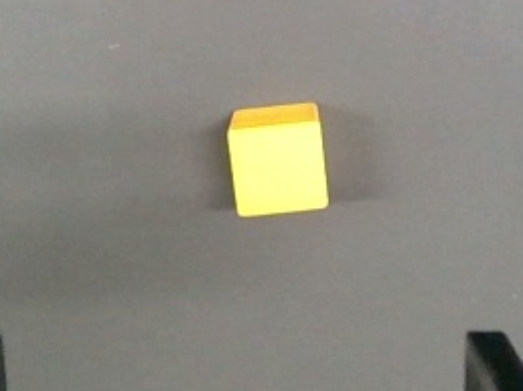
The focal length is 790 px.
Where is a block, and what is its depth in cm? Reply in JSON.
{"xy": [280, 163], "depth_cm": 42.6}
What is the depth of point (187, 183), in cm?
48.1
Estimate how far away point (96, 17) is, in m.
0.464
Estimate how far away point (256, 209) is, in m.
0.431
